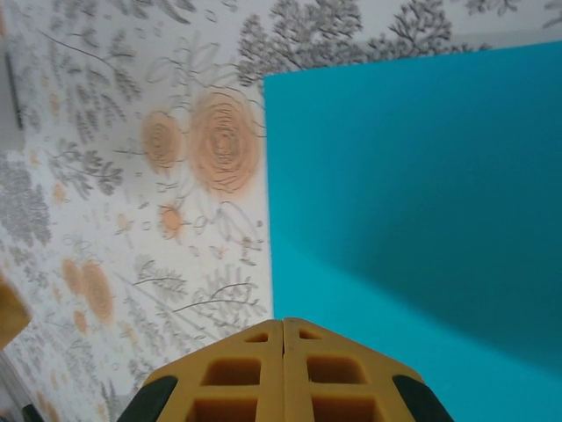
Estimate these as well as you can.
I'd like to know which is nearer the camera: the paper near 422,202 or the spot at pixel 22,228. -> the paper near 422,202
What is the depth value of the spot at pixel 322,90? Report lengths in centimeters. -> Around 10 centimeters.
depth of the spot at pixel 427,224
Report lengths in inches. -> Estimated at 4 inches.
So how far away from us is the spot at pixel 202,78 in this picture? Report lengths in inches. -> I'd say 5 inches.
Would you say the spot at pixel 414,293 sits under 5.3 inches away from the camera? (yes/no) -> Yes
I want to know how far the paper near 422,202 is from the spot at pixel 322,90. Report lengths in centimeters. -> Around 4 centimeters, point to point.
